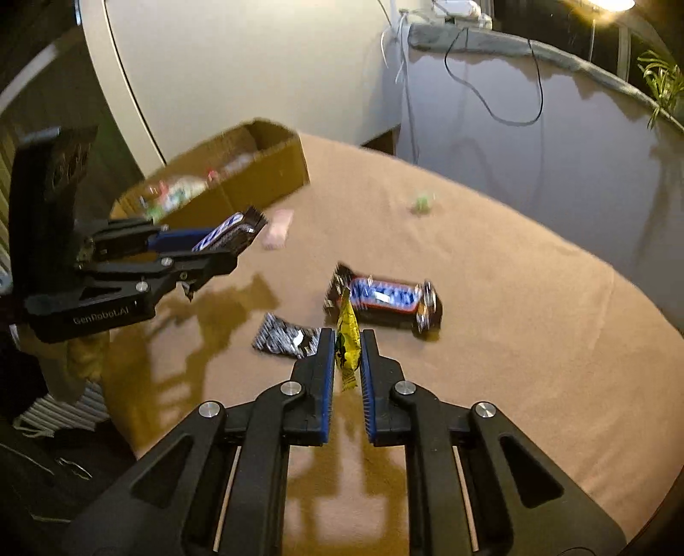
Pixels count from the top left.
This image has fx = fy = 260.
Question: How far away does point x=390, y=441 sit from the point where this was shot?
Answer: ~6.5 centimetres

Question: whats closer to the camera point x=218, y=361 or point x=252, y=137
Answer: Point x=218, y=361

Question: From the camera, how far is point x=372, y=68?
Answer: ~51.1 centimetres

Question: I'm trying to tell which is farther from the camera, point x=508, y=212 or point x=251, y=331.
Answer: Point x=508, y=212

